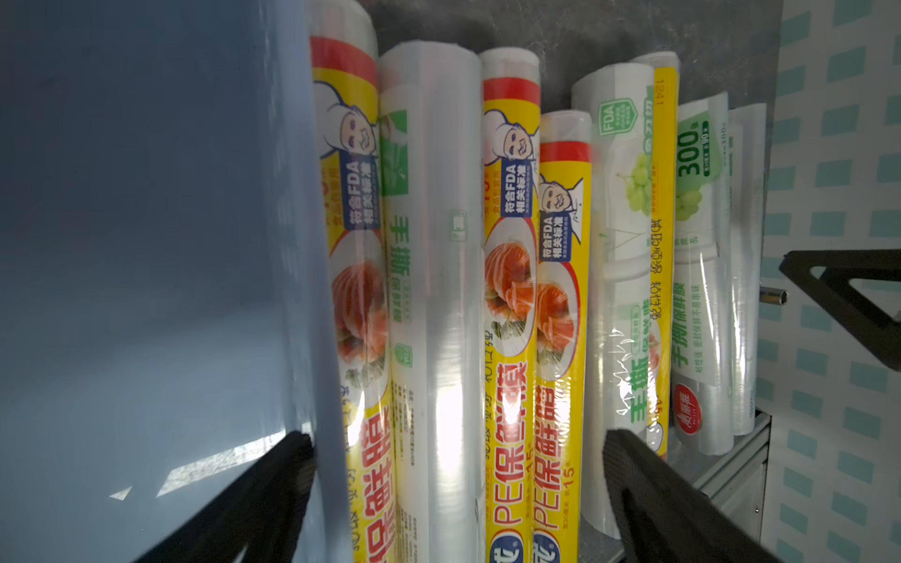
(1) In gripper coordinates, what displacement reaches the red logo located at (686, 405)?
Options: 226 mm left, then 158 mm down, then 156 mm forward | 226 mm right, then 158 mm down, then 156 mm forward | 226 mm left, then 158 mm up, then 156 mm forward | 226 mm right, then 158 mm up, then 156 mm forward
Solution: 226 mm right, then 158 mm down, then 156 mm forward
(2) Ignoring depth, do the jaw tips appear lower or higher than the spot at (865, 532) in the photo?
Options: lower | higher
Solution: higher
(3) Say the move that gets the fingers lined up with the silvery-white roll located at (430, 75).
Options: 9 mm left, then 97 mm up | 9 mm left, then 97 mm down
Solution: 9 mm left, then 97 mm up
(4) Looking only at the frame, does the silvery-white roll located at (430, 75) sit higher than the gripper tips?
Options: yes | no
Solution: yes
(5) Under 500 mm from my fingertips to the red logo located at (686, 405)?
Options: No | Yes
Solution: Yes
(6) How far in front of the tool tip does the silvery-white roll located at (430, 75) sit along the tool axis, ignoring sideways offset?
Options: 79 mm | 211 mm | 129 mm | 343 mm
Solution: 79 mm
